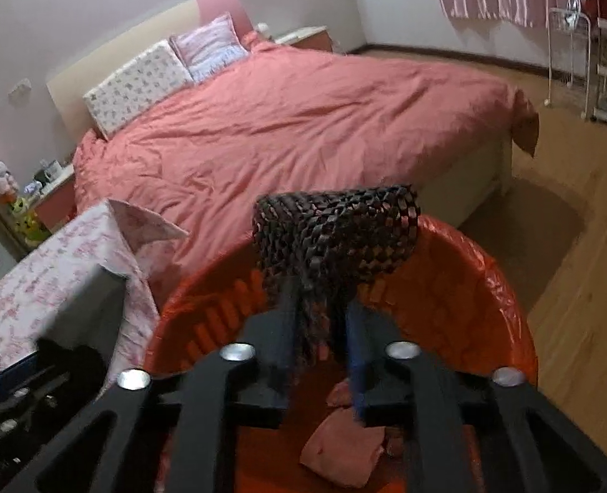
pixel <207, 48> depth (from camera): 6.1 ft
pixel <436, 4> distance from lens: 6.1 ft
Euclidean distance pixel <207, 48> to pixel <213, 181>: 4.9 ft
closest to lens, pixel <213, 181> or pixel <374, 21>: pixel <213, 181>
